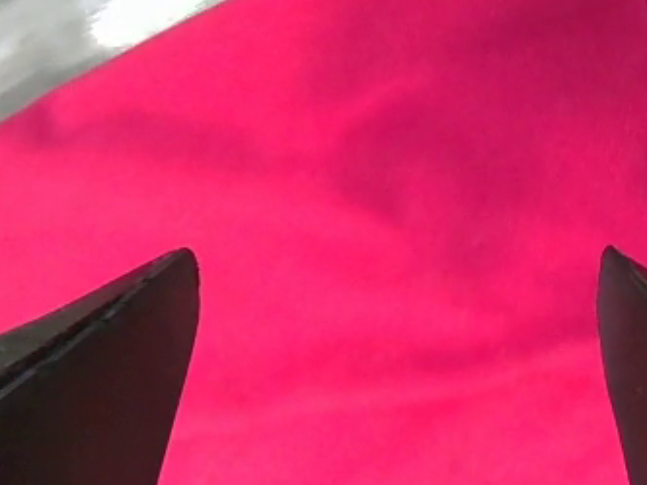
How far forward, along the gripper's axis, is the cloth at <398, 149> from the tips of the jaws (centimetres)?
4.1 centimetres
